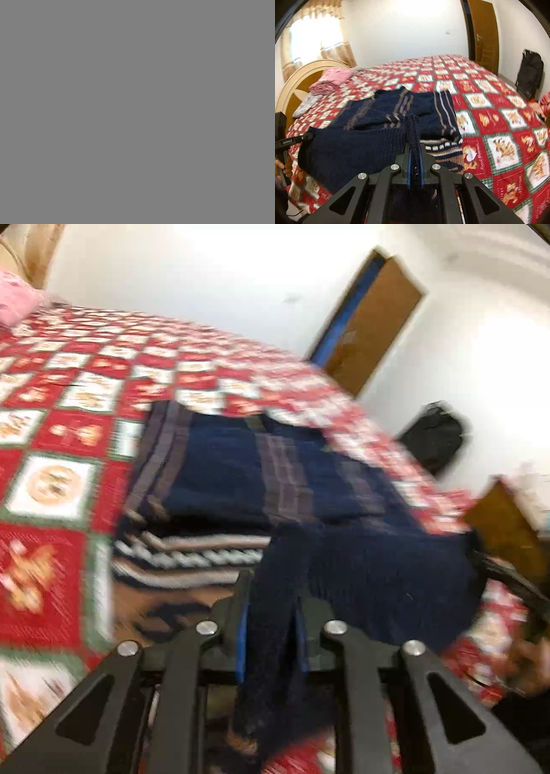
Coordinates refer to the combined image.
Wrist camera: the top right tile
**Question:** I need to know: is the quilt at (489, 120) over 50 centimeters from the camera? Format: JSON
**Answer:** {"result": false}

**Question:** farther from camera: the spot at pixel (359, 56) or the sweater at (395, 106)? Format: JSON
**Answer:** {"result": "spot at pixel (359, 56)"}

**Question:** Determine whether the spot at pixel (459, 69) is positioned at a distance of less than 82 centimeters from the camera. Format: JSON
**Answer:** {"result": true}

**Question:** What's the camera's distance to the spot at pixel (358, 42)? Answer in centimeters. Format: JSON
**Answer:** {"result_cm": 164.8}

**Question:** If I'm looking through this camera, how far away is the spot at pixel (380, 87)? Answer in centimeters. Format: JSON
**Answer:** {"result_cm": 55.2}

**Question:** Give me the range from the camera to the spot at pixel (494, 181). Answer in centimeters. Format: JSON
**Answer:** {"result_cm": 12.5}

